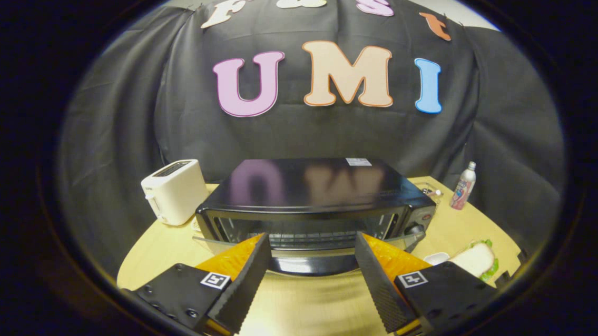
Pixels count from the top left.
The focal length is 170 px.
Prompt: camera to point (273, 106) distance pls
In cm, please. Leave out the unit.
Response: 59.5

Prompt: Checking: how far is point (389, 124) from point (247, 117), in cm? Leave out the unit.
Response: 55.6

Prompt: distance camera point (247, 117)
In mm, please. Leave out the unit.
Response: 615

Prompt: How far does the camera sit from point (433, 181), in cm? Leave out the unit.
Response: 61.6

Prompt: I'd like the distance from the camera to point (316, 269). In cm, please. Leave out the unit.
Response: 24.0

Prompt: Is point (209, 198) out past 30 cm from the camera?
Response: no

